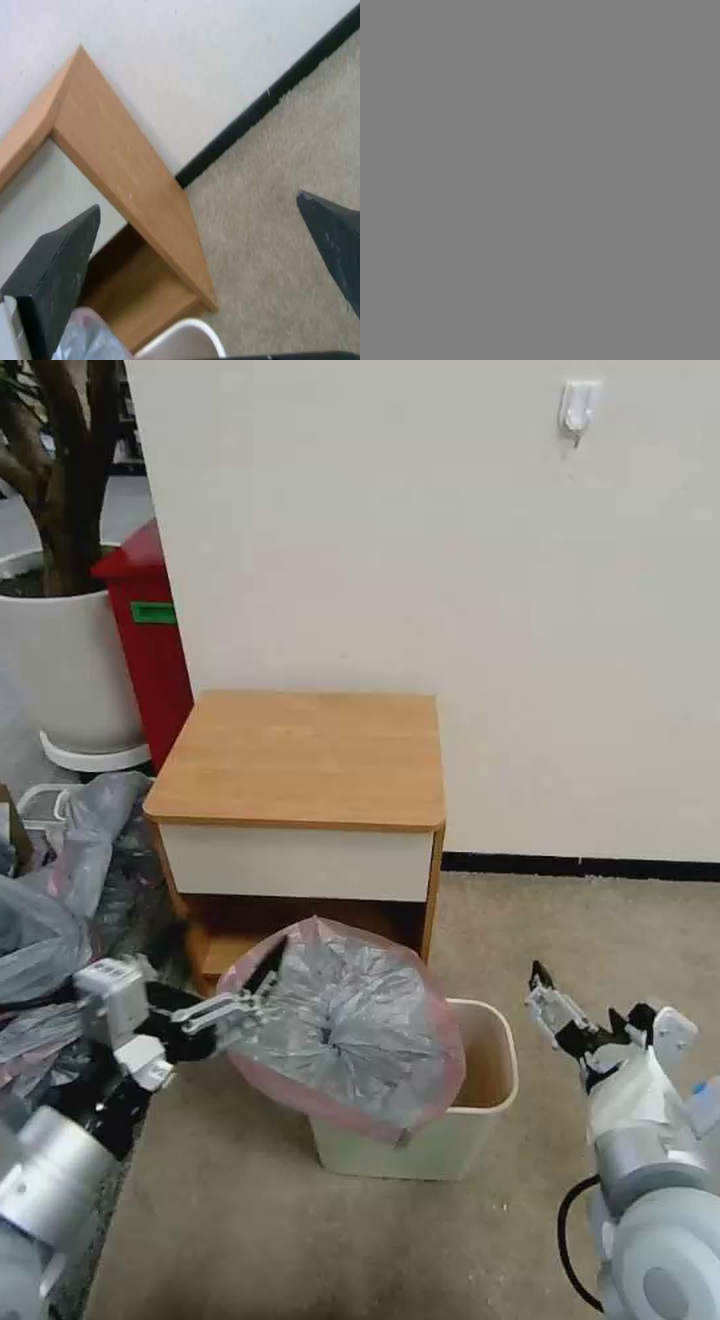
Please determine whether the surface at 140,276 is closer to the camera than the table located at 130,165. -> no
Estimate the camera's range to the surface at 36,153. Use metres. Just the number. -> 0.318
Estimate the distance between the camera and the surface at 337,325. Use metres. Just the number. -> 0.424
